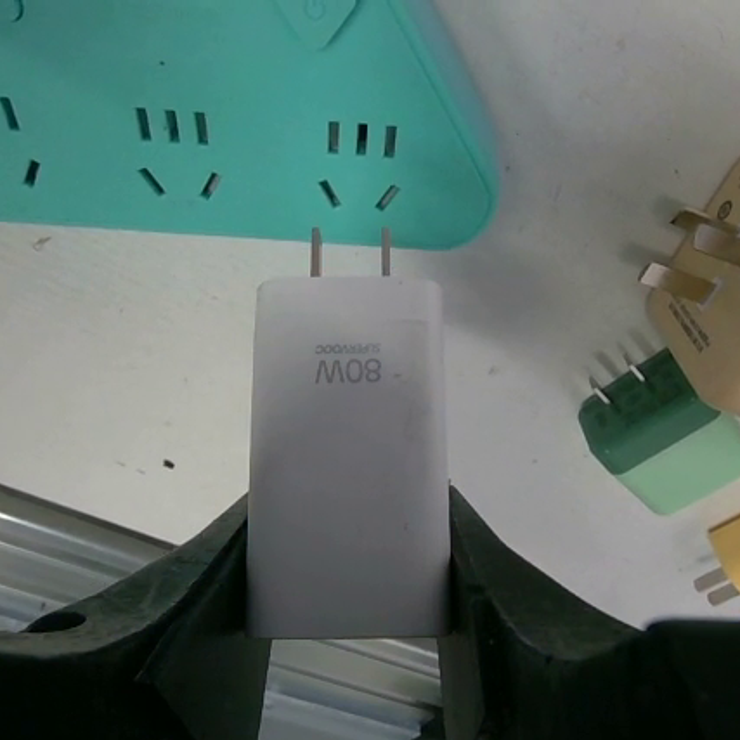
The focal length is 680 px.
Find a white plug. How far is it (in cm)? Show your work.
Position in the image: (350, 550)
Edges: (349, 279), (349, 636)
Apparent size = 636 - 279 = 357 px
Real size ≈ 5.4 cm
Distance from the camera = focal length * real size / apparent size = 680 * 5.4 / 357 = 10.3 cm
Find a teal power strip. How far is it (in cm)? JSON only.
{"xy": [272, 120], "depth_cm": 14.7}
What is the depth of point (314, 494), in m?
0.103
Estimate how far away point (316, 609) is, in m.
0.101
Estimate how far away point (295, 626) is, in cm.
10.1
